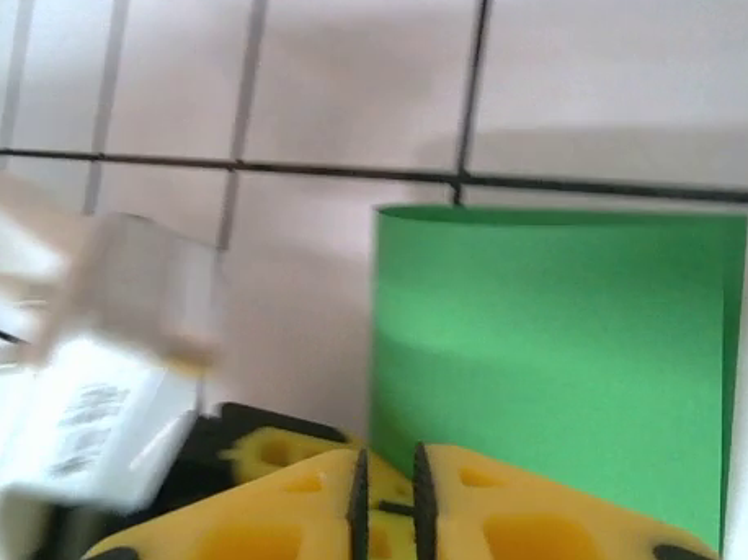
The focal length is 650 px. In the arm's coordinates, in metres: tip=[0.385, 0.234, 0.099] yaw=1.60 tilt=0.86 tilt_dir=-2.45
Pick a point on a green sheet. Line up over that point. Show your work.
Green sheet: at (562, 343)
Going straight down, the gripper lands at: (580, 428)
Error right in the picture ~ 0.000 m
Error up in the picture ~ 0.020 m
Picture right, in the arm's axes = (cos(yaw), sin(yaw)) = (cos(1.60), sin(1.60)) = (-0.029, 1.000)
Picture up, in the arm's axes = (-sin(yaw), cos(yaw)) = (-1.000, -0.029)
Move = error right * picture right + error up * picture up = 0.000 * (-0.029, 1.000) + 0.020 * (-1.000, -0.029) = (-0.020, -0.001) m
New position = tip + move = (0.385, 0.234) + (-0.020, -0.001) = (0.365, 0.233) m
Distance to move = sqrt((-0.020)**2 + (-0.001)**2) = 0.02002 m
Lined up before the move (within 0.02 m)? 0.02002 >= 0.02, so no
